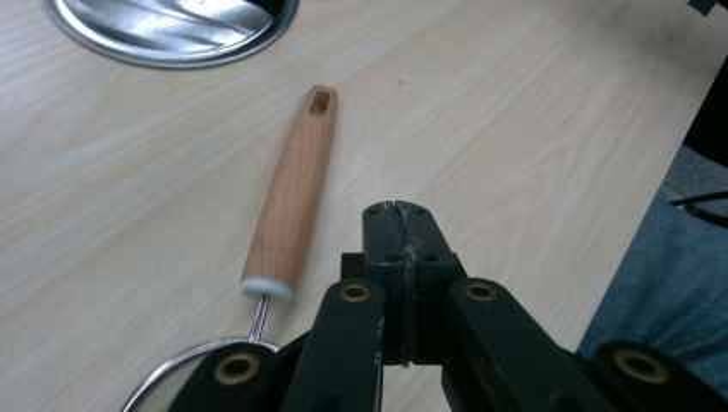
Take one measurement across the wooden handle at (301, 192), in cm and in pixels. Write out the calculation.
Physical size ≈ 2.4 cm
Edge pixels: (270, 184), (320, 197)
Size in pixels = √((320 - 270)² + (197 - 184)²) = 52 px
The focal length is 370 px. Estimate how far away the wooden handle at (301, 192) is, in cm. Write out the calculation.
Distance = focal length × physical size / size in pixels = 370 × 2.4 / 52 = 17.1 cm
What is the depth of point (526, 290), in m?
0.192
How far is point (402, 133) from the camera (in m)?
0.222
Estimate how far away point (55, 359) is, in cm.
13.9
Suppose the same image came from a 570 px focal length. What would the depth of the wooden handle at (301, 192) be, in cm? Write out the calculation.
Distance = focal length × physical size / size in pixels = 570 × 2.4 / 52 = 26.3 cm
